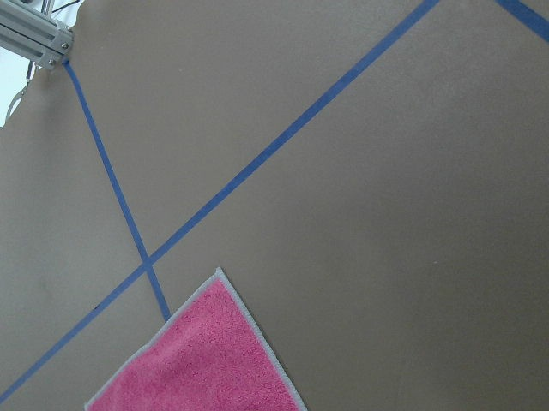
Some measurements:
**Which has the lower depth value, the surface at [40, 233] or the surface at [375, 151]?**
surface at [375, 151]

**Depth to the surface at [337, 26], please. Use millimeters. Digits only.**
351

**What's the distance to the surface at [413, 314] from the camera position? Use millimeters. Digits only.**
280

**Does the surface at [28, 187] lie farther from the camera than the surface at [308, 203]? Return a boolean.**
True

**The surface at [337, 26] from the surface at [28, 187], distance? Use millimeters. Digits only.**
501

